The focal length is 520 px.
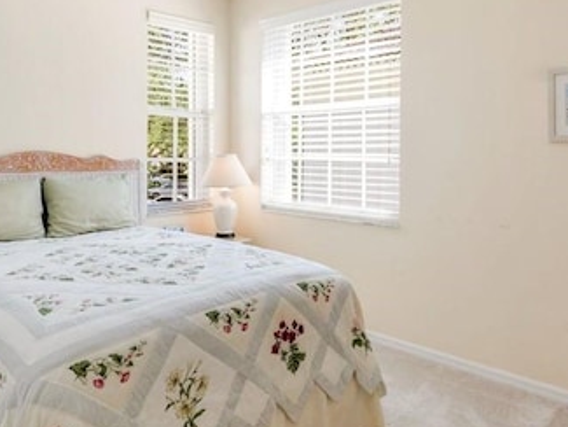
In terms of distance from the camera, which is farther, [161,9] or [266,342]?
[161,9]

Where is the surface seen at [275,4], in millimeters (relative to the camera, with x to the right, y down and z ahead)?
(-70, -1660, 3998)

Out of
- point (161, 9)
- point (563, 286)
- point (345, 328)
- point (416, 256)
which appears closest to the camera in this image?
point (345, 328)

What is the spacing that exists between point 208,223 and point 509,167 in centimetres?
245

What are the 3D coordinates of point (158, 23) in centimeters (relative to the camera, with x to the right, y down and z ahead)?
(-97, -147, 391)

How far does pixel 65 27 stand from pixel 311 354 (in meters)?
2.71

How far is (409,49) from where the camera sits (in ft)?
10.5

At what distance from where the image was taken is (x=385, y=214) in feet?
11.4

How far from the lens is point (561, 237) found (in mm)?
2667

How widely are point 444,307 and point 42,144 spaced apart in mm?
2731

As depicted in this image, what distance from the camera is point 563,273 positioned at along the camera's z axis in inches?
105

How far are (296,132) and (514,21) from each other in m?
1.77

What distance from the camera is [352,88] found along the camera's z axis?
3575mm

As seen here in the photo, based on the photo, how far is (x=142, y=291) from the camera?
1.95 meters

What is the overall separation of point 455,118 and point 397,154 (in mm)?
458

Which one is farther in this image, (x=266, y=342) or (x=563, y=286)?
(x=563, y=286)

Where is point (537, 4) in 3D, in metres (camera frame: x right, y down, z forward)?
(1.33, -1.10, 2.63)

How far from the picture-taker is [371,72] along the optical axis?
11.3ft

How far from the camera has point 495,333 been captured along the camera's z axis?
116 inches

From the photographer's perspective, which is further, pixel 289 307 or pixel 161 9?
pixel 161 9

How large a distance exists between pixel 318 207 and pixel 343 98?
2.69 feet

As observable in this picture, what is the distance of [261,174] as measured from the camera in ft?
14.1

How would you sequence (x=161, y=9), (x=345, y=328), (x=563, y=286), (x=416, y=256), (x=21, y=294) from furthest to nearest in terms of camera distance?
(x=161, y=9), (x=416, y=256), (x=563, y=286), (x=345, y=328), (x=21, y=294)
